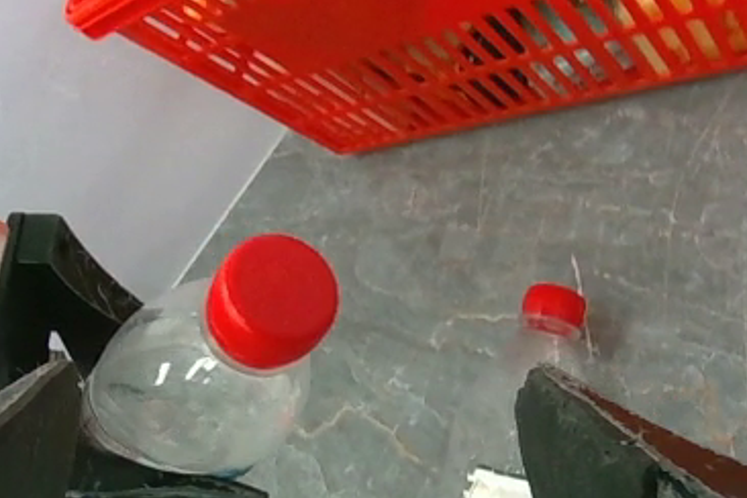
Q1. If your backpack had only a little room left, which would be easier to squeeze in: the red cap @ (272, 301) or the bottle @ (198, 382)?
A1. the red cap

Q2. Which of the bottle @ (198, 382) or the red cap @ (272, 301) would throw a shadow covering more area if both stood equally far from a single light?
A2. the bottle

